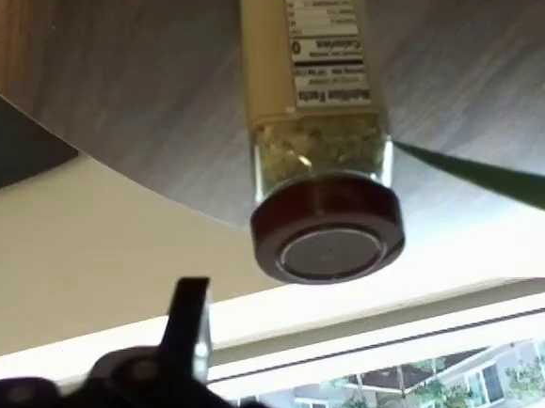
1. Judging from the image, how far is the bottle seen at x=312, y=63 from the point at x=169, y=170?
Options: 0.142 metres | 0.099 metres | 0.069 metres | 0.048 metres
0.142 metres
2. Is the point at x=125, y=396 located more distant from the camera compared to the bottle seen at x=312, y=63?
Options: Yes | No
No
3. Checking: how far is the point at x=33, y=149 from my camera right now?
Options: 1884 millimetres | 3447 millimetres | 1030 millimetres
1030 millimetres
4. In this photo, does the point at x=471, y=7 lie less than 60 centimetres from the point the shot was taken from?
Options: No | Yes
Yes
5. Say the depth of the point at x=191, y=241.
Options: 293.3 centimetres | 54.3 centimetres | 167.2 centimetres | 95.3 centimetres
95.3 centimetres
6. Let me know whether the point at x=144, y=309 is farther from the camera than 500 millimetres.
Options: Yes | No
Yes
